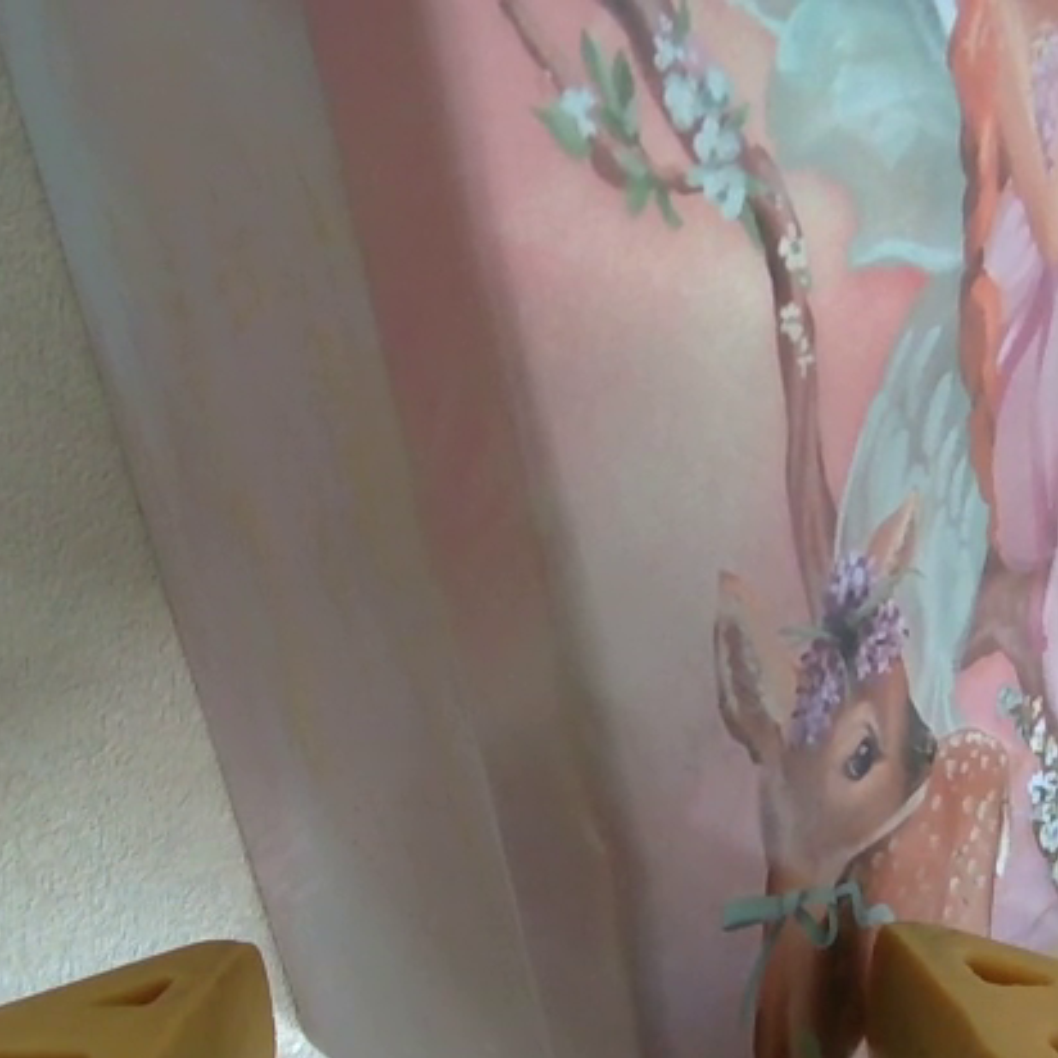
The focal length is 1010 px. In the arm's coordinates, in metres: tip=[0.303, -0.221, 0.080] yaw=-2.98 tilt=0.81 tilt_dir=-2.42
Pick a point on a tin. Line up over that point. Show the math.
Tin: pixel (586, 514)
Going straight down, the gripper lands at: (572, 989)
Offset right in the picture: about -0.016 m
Offset up in the picture: about 0.043 m
Picture right, in the arm's axes = (cos(yaw), sin(yaw)) = (cos(-2.98), sin(-2.98)) = (-0.987, -0.161)
Picture up, in the arm's axes = (-sin(yaw), cos(yaw)) = (0.161, -0.987)
Move = offset right * picture right + offset up * picture up = -0.016 * (-0.987, -0.161) + 0.043 * (0.161, -0.987) = (0.023, -0.040) m
New position = tip + move = (0.303, -0.221) + (0.023, -0.040) = (0.326, -0.261) m
Length of the move = sqrt(0.023^2 + (-0.040)^2) = 0.046 m
Already lined up (within 0.02 m)? 0.046 >= 0.02, so no
